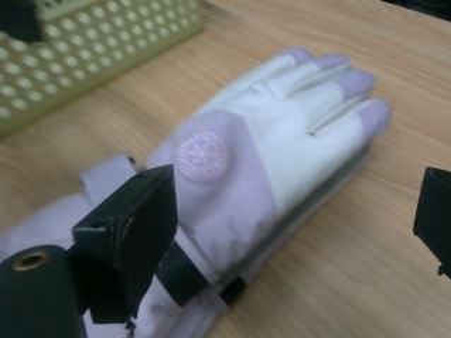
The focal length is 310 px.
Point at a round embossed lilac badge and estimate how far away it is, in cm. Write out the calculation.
Location: (202, 150)
Endpoints: (176, 156), (228, 156)
Span in pixels = 228 − 176 = 52 px
True span ≈ 2.8 cm
Distance = focal length × true span / span in pixels = 310 × 2.8 / 52 = 16.7 cm
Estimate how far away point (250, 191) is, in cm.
16.2
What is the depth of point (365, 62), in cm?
33.7
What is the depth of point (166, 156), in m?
0.178
